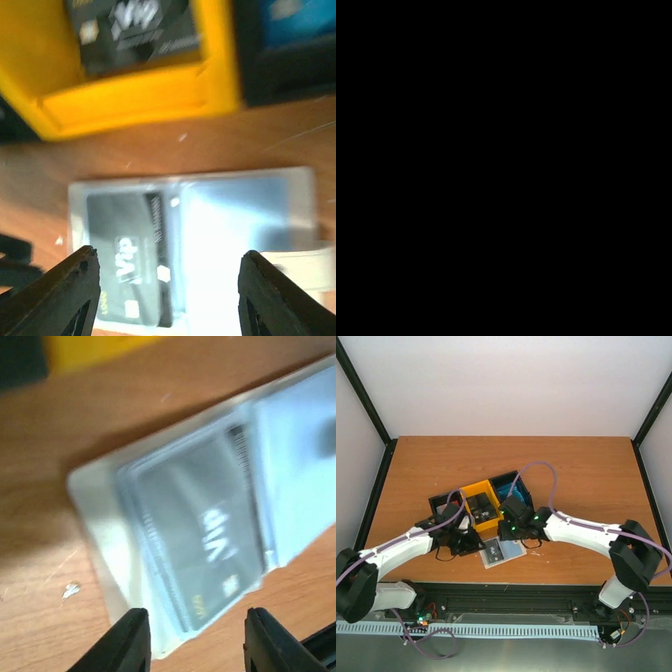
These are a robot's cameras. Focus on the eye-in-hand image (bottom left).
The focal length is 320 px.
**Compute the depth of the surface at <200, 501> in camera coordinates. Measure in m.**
That's 0.132 m.

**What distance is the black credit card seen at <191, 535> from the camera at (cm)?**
It's about 13.5 cm away.

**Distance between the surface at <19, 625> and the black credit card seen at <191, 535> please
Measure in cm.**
I'd say 7.3 cm.

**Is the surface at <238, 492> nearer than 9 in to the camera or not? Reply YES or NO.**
YES.

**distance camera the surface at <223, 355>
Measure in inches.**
Estimated at 5.2 in.

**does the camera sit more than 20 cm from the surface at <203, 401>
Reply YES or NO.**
NO.

